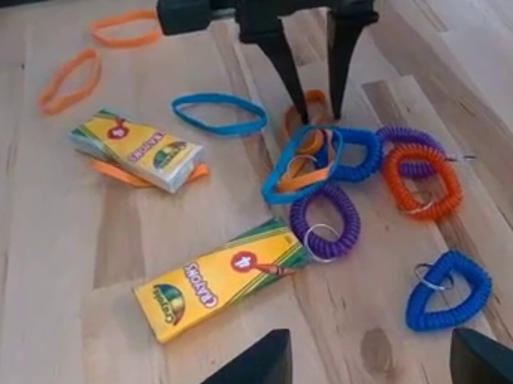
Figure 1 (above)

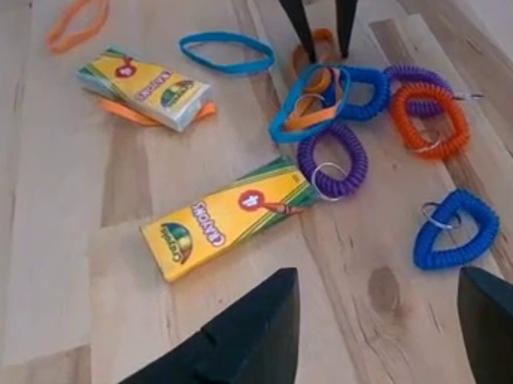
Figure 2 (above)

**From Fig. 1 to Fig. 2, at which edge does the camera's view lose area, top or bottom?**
top

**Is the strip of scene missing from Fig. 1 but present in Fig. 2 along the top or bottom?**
bottom

